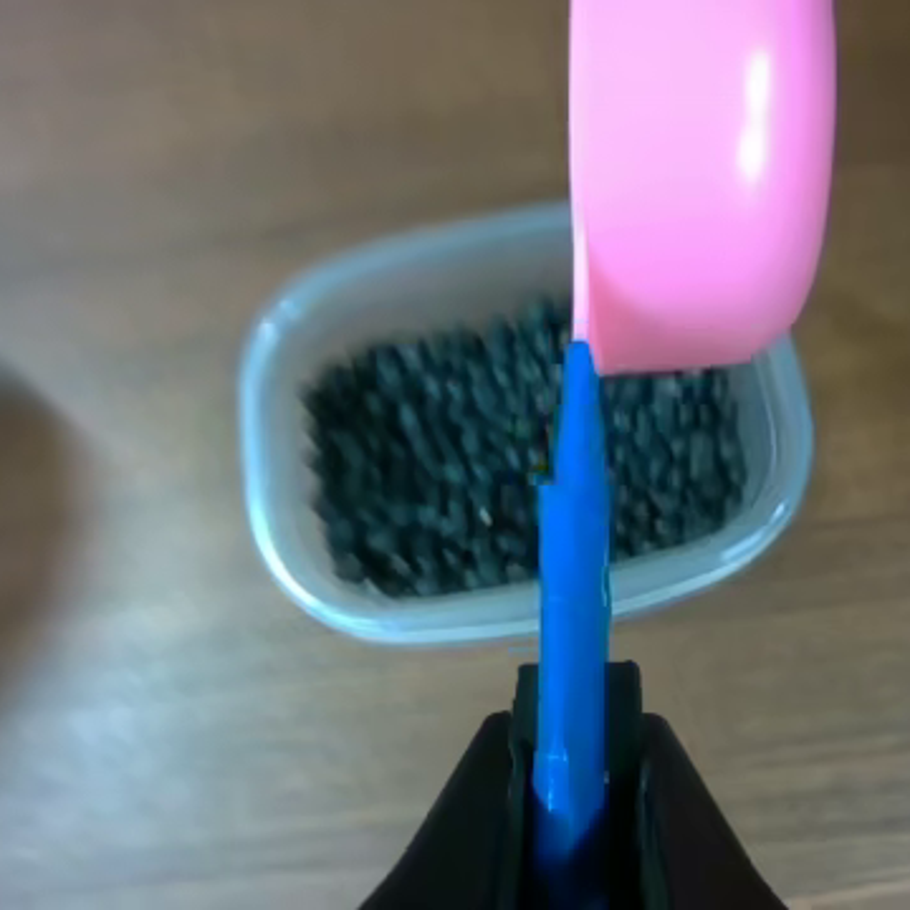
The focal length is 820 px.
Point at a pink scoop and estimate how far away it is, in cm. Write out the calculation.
Pixel: (703, 74)
Opposite edges: (572, 187), (827, 187)
Size in pixels = 827 − 572 = 255 px
Real size ≈ 3.6 cm
Distance from the camera = focal length × real size / size in pixels = 820 × 3.6 / 255 = 11.6 cm
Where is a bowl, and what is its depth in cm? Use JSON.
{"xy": [428, 279], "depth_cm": 25.6}
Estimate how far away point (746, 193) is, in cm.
11.0
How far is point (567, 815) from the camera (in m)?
0.072
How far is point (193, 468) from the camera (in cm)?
31.2
